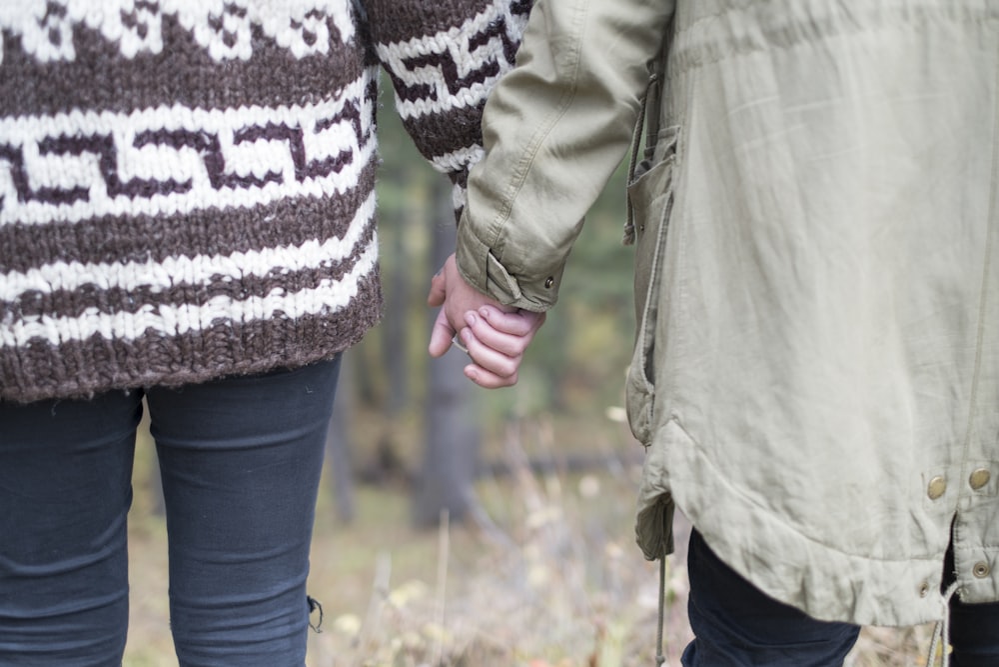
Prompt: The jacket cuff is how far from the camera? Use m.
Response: 1.58 metres

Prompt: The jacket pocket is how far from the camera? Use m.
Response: 1.53 metres

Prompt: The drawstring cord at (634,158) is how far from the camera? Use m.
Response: 1.59 metres

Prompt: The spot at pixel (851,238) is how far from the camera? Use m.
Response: 1.38 metres

